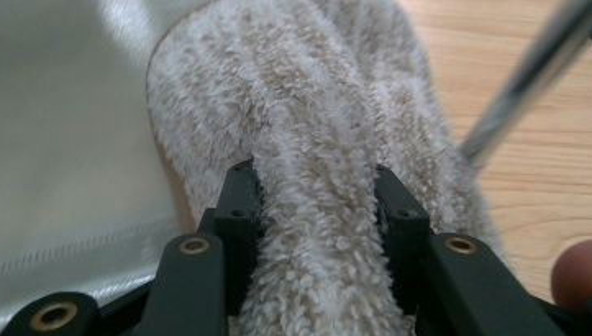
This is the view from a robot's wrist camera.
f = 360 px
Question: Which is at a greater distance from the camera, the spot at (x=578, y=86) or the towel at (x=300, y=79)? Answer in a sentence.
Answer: The spot at (x=578, y=86) is further away.

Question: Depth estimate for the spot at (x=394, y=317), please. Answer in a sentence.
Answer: I'd say 0.071 m.

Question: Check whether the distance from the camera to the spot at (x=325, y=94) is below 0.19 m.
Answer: Yes.

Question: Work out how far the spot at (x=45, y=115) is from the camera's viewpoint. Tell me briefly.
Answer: Roughly 0.170 m from the viewpoint.

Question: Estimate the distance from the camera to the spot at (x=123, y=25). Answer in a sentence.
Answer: The camera is 0.214 m from the spot at (x=123, y=25).

